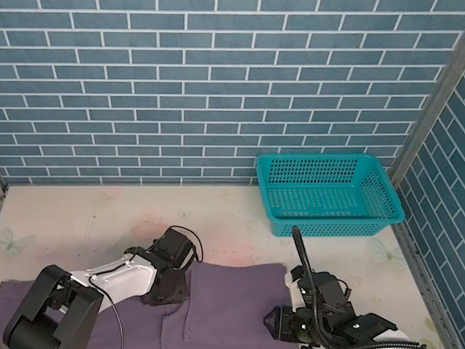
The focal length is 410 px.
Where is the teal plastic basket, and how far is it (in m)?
(340, 194), 1.225 m
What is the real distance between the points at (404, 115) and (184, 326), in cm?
80.0
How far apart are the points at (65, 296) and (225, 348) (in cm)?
45.0
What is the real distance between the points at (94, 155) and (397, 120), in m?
0.835
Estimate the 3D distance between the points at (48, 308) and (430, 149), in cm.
104.1
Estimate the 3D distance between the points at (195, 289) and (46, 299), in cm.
49.7
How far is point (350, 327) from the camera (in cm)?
63.1
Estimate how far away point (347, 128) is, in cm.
111.5
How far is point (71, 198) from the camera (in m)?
1.212
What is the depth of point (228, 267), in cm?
106.4
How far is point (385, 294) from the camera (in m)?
1.023
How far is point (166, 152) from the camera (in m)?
1.180
